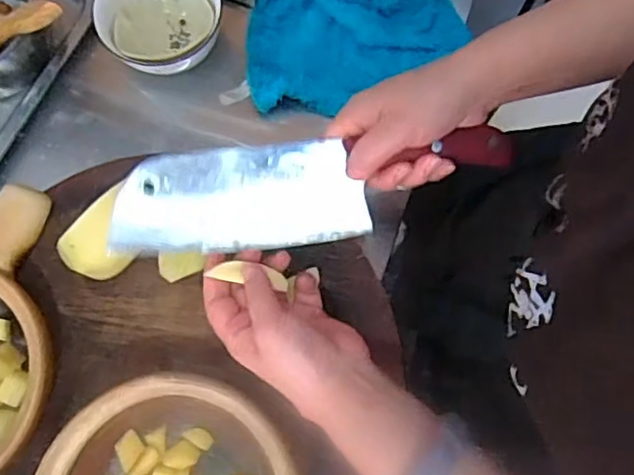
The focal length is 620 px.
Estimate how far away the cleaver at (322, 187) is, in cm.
43.2
